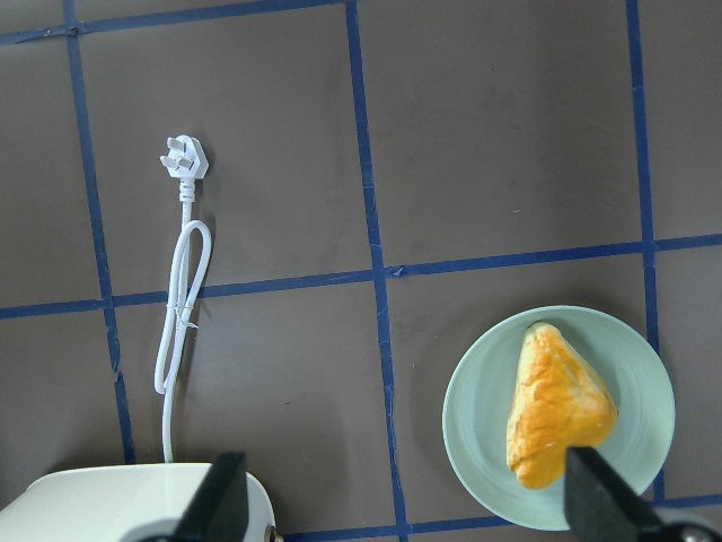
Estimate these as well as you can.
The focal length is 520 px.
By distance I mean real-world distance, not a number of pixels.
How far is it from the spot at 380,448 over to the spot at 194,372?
The distance of the spot at 380,448 from the spot at 194,372 is about 7.3 inches.

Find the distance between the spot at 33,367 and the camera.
The camera depth at the spot at 33,367 is 18.8 inches.

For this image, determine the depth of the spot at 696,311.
Looking through the camera, the spot at 696,311 is about 18.2 inches away.

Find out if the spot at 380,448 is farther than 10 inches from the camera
yes

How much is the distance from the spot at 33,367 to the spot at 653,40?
Between the spot at 33,367 and the spot at 653,40, the distance is 24.5 inches.

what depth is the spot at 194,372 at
The camera sees the spot at 194,372 at a depth of 18.7 inches.

